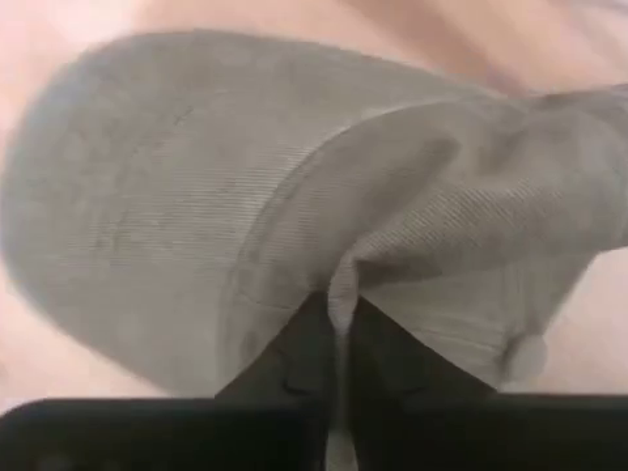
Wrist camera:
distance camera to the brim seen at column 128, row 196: 6 in.
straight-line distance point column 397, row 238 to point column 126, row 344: 5 in.
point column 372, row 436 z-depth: 3 in.
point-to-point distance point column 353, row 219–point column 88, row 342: 5 in.
